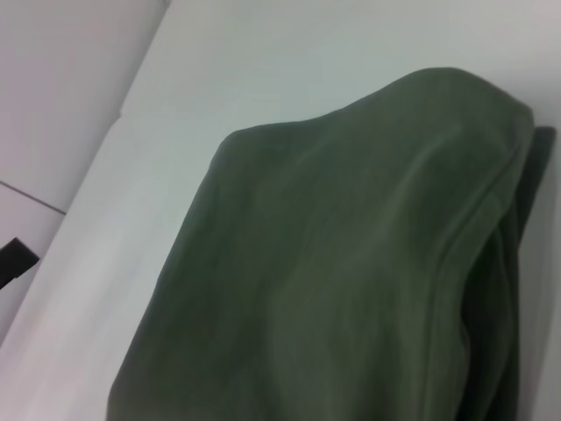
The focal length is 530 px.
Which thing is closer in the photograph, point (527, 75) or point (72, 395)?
point (527, 75)

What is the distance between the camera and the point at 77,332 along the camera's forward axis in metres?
0.535

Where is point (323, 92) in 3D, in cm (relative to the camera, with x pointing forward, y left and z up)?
(39.7, -2.8, 9.0)

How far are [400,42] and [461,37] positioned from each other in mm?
51

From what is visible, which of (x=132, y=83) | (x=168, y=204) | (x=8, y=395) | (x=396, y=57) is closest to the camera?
(x=396, y=57)

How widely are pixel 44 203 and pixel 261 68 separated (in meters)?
0.427

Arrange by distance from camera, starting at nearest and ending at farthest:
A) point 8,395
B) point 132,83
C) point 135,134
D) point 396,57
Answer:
point 396,57 < point 8,395 < point 135,134 < point 132,83

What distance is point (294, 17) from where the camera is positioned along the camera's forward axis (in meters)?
0.497

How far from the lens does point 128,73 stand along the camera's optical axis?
0.834 m

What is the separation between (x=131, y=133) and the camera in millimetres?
707

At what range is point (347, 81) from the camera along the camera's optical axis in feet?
1.249

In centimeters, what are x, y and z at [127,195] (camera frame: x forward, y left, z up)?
(61.0, 18.1, 2.0)

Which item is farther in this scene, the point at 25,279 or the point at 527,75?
the point at 25,279

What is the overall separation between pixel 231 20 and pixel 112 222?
27.0 cm

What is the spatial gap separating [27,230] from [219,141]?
0.395 m

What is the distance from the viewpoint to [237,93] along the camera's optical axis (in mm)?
515

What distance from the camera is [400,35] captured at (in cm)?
35.9

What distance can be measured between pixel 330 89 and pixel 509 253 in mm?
212

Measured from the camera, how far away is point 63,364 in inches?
20.57

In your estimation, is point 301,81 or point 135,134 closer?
point 301,81

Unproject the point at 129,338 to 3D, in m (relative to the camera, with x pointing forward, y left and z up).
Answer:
(0.447, 0.131, -0.106)

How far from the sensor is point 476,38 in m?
0.304

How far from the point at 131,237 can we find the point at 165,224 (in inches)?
2.50
